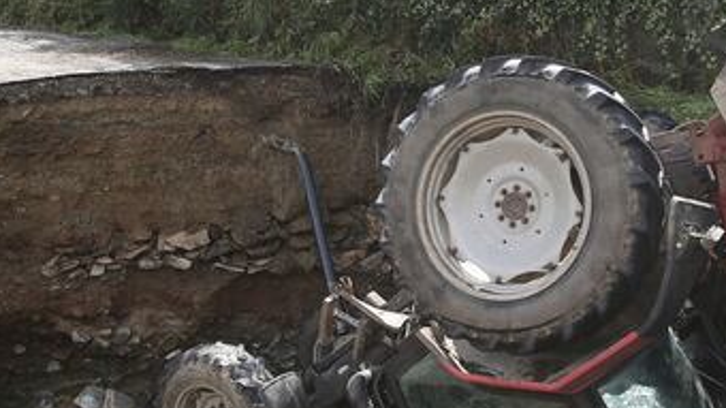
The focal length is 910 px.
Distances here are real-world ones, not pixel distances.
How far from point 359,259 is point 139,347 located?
7.16 ft

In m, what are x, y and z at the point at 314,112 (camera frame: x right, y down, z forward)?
(-0.45, -0.86, 8.62)

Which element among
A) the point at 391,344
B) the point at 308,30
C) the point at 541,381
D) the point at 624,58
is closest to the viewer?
the point at 541,381

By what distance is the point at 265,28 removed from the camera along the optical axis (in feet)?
31.0

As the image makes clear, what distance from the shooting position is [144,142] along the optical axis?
820 cm

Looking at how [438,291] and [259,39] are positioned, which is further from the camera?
[259,39]

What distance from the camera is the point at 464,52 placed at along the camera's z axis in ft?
27.4

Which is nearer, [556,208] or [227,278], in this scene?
[556,208]

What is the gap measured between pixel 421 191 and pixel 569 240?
0.82 m

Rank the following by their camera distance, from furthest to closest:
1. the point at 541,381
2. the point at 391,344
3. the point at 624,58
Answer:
the point at 624,58 → the point at 391,344 → the point at 541,381

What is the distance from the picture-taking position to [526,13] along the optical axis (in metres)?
8.00

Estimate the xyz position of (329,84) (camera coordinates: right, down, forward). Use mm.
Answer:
(-309, -1121, 8584)

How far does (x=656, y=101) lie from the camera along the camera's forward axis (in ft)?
23.9

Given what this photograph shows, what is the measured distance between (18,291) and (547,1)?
522 cm

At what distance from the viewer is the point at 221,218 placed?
27.8 ft

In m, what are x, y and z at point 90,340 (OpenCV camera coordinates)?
(-2.44, 1.23, 8.15)

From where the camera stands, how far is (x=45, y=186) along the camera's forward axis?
25.8ft

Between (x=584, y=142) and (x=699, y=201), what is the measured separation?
0.84 metres

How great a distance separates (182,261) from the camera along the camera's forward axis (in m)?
8.38

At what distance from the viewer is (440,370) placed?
15.1 ft

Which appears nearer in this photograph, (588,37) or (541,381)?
(541,381)

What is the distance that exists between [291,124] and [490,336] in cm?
458

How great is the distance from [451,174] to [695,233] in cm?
134
